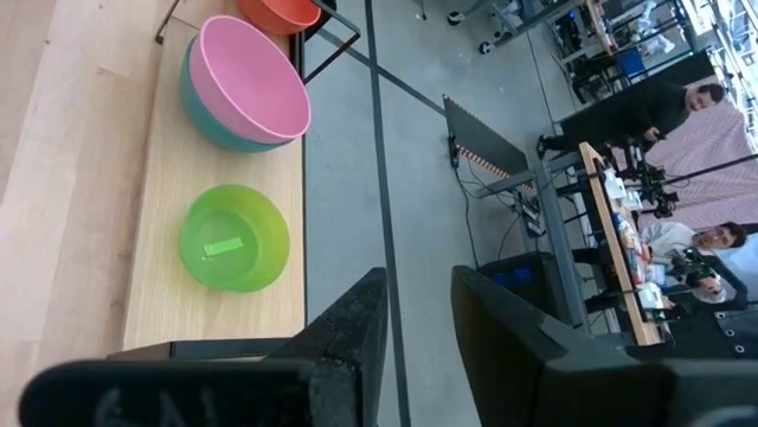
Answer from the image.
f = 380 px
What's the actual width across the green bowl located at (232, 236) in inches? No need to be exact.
About 4 in.
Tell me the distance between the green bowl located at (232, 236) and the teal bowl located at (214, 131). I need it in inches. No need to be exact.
About 5 in.
